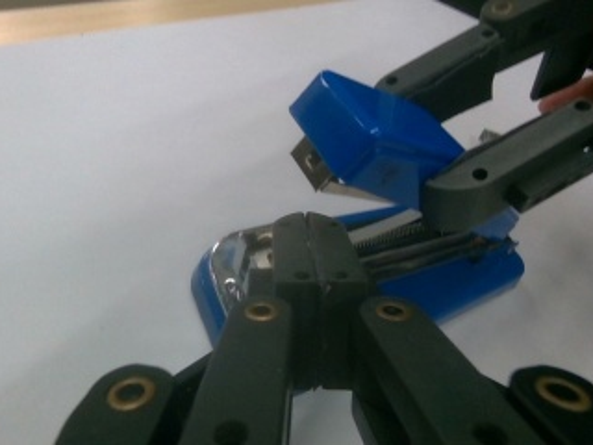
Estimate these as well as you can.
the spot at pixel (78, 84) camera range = 8.5 in
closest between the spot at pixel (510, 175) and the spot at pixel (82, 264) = the spot at pixel (510, 175)
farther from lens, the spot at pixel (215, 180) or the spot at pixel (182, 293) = the spot at pixel (215, 180)
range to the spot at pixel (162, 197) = 6.8 in
